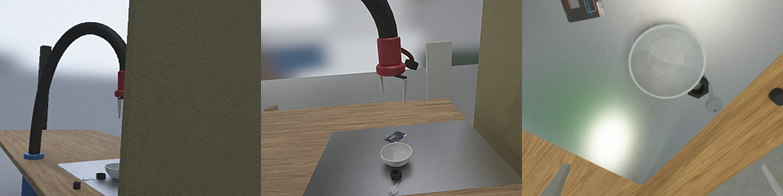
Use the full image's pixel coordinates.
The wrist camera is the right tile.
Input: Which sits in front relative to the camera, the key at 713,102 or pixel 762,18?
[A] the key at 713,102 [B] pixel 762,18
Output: [B]
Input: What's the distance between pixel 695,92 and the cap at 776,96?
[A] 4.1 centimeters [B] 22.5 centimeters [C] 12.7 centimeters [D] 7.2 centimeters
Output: [C]
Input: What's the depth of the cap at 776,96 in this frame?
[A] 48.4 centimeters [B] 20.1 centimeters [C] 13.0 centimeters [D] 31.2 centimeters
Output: [D]
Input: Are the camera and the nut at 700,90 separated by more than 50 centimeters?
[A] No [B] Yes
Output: [A]
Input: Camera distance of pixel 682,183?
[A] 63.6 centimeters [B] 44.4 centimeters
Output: [B]
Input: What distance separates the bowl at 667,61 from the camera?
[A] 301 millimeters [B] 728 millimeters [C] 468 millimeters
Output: [A]
